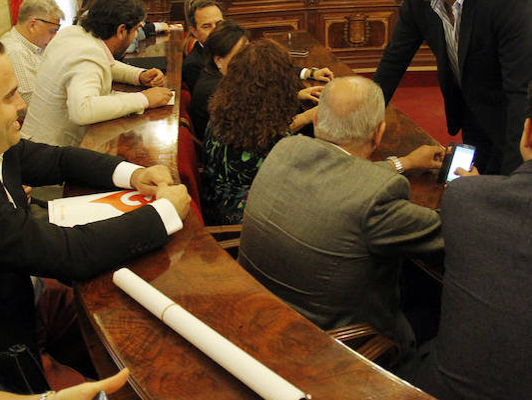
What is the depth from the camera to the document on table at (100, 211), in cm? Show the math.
Edge pixels: (47, 215), (152, 201)
True size across the view ≈ 29.1 cm
Apparent size = sqrt((152 - 47)^2 + (215 - 201)^2) = 106 px
Focal length ≈ 600 px
Distance from the camera = focal length * true size / apparent size = 600 * 29.1 / 106 = 164.7 cm
